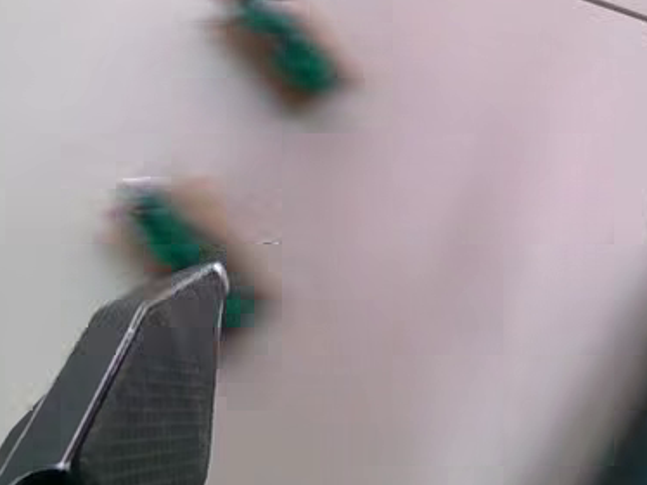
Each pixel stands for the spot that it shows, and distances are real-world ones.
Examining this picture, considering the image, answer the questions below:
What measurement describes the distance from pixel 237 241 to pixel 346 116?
50 millimetres

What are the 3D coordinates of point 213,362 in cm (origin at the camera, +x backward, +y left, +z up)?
(-10.1, 1.6, -1.8)

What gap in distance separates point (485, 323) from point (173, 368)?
114 mm

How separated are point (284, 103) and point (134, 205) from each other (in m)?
0.052

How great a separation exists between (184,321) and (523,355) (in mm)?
114

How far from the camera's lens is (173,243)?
0.181 metres

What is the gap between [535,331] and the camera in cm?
18.0

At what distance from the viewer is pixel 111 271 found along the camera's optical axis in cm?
18.4

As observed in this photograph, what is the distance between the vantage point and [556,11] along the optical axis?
216 mm

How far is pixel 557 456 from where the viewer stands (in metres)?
0.169

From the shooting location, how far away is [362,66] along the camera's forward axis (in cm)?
20.5

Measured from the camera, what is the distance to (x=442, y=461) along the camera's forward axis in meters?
0.167

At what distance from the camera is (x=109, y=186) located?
19.2 centimetres

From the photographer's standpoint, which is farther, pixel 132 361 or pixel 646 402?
pixel 646 402

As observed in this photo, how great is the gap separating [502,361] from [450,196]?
4.9cm

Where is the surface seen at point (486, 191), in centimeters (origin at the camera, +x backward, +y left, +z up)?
(-19.3, -4.8, 1.5)

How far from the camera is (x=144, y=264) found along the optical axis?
0.183 m

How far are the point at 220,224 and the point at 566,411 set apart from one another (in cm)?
10.5

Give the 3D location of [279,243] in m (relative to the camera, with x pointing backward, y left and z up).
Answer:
(-0.185, 0.012, 0.000)
